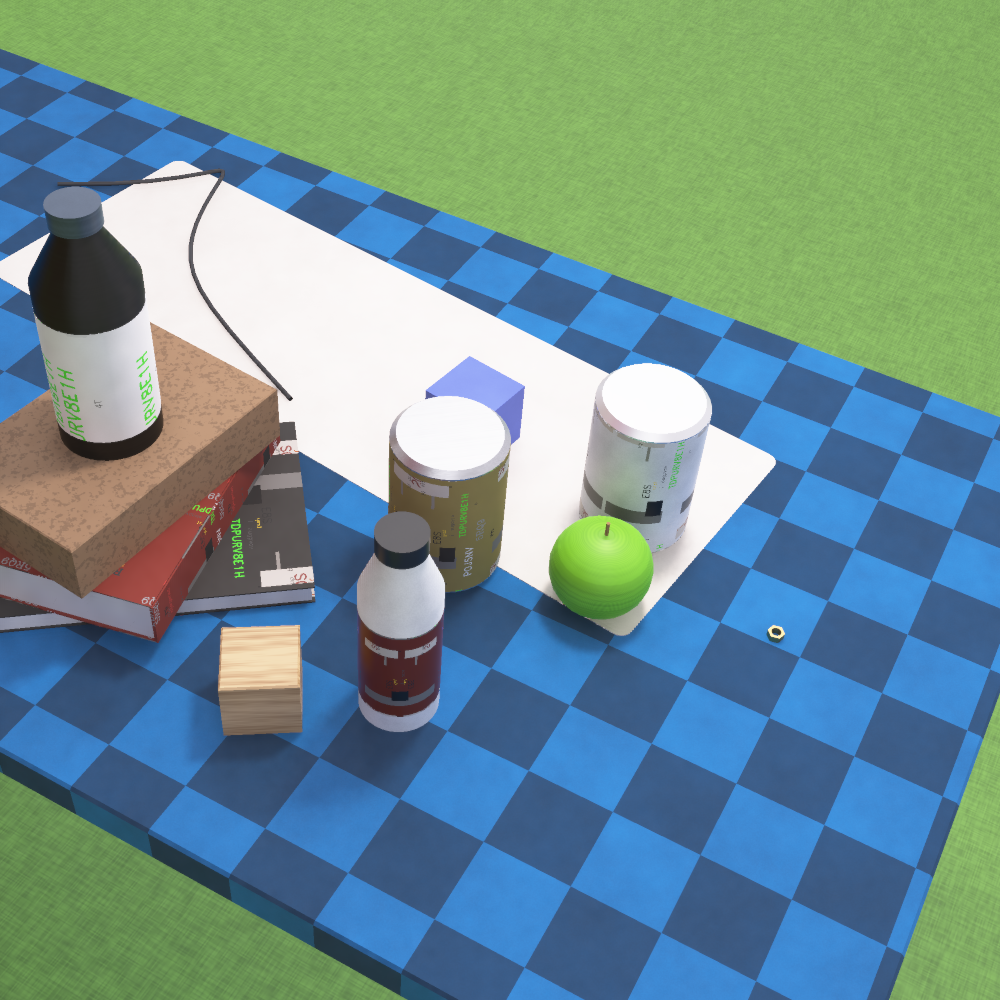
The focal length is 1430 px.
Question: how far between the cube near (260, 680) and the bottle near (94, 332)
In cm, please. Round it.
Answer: That's roughly 21 centimeters.

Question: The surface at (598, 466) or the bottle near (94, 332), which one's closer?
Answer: It looks like the bottle near (94, 332) is nearer.

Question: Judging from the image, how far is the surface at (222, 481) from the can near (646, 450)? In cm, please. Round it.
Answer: About 27 centimeters.

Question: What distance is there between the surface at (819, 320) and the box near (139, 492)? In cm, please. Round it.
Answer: My estimate is 173 centimeters.

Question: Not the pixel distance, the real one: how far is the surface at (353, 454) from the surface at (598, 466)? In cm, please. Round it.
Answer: My estimate is 19 centimeters.

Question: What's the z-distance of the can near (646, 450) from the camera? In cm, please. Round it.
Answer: It's 88 centimeters away.

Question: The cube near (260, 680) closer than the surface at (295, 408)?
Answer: Yes.

